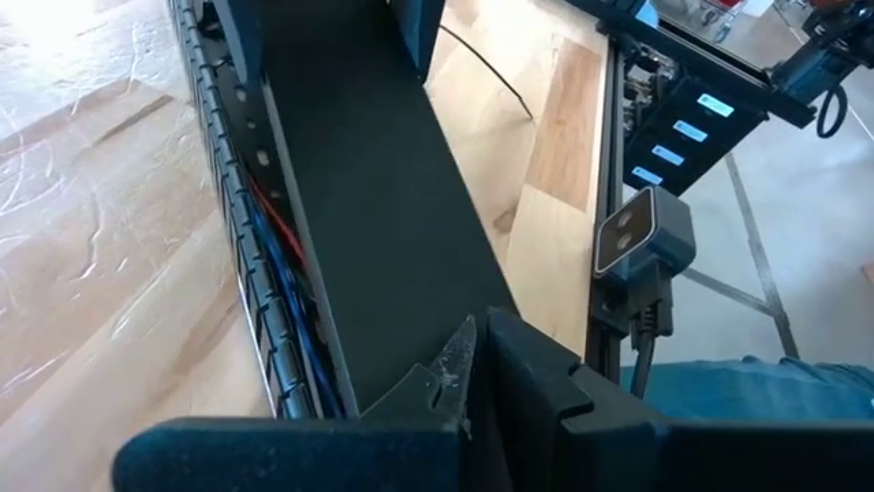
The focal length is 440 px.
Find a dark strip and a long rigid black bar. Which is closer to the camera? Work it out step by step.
Dark strip: pixel (759, 258), depth ≈ 202.9 cm
Long rigid black bar: pixel (404, 272), depth ≈ 11.2 cm
Depths: 11.2 < 202.9
Closer to the camera: long rigid black bar
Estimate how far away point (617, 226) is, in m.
0.25
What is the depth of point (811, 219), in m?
2.45
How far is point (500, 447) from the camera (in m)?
0.09
